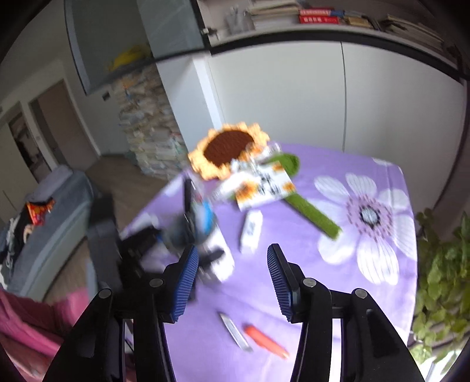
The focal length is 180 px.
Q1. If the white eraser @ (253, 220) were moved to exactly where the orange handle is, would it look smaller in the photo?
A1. no

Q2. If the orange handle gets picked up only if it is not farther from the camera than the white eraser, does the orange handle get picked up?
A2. yes

